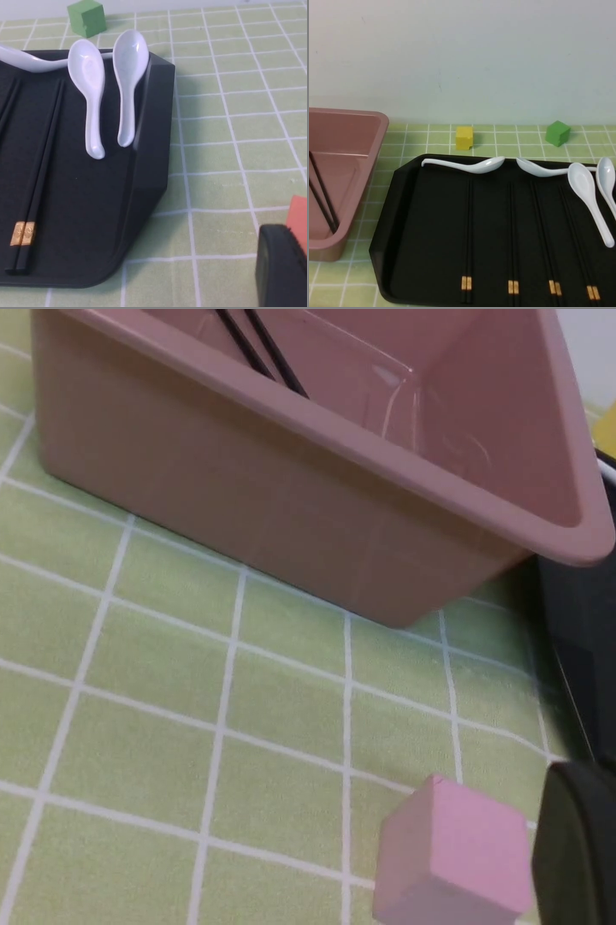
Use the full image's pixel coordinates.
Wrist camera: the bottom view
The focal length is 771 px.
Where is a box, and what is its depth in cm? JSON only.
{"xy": [299, 497], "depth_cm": 26.4}
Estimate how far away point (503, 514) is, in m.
0.244
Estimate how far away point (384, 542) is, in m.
0.273
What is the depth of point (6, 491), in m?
0.276
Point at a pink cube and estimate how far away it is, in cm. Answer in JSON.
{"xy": [452, 858], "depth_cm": 21.8}
